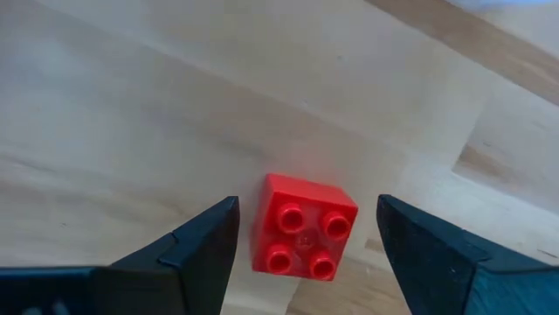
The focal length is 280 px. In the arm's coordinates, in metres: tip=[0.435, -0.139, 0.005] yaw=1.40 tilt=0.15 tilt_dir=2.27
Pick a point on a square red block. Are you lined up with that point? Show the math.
Square red block: pixel (304, 225)
Where the gripper would land: (312, 207)
Gap right in the image ≈ -0.005 m
Gap up in the image ≈ 0.000 m
Image right, in the arm's axes = (cos(yaw), sin(yaw)) = (cos(1.40), sin(1.40)) = (0.170, 0.985)
Image up, in the arm's axes = (-sin(yaw), cos(yaw)) = (-0.985, 0.170)
Move = gap right * image right + gap up * image up = -0.005 * (0.170, 0.985) + 0.000 * (-0.985, 0.170) = (-0.001, -0.005) m
Target = tip + move = (0.435, -0.139) + (-0.001, -0.005) = (0.434, -0.144) m
Distance to move = sqrt((-0.001)^2 + (-0.005)^2) = 0.005 m
Lined up (within 0.02 m)? 0.005 < 0.02, so yes
